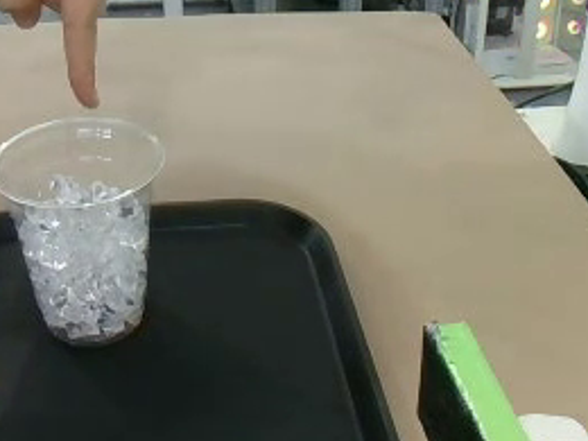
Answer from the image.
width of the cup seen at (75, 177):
3 inches
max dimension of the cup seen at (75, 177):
5 inches
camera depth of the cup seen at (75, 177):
18 inches
